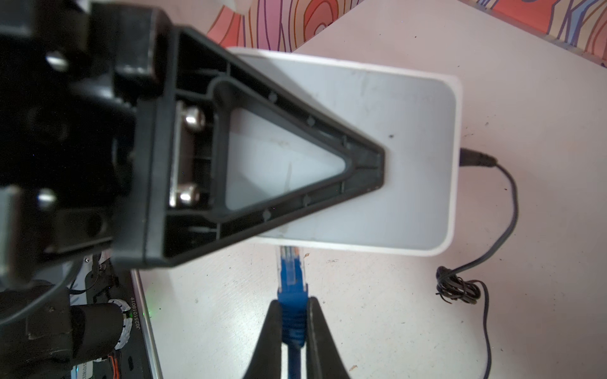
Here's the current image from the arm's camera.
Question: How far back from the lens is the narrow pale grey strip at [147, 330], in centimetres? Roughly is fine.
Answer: roughly 30 cm

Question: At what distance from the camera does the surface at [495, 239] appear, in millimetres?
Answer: roughly 245 mm

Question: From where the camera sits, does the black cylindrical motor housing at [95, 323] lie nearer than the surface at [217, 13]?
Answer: yes

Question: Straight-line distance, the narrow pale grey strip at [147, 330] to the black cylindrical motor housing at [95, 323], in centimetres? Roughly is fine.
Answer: roughly 6 cm

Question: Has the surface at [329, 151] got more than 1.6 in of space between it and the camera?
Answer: yes

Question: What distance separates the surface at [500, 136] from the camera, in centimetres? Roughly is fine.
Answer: roughly 29 cm

